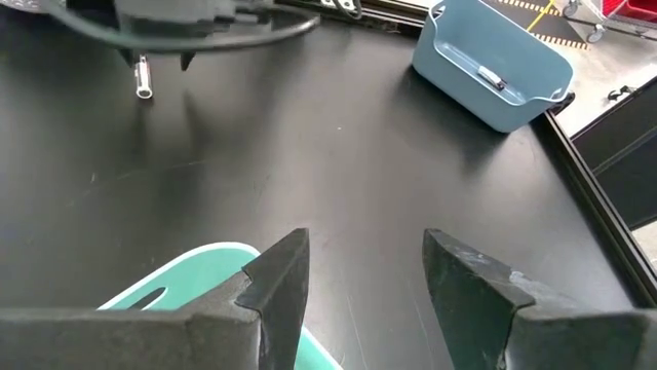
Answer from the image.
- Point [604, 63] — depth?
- 294.0 cm.
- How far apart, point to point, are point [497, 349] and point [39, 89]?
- 40.1 cm.
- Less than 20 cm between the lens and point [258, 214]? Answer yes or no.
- No.
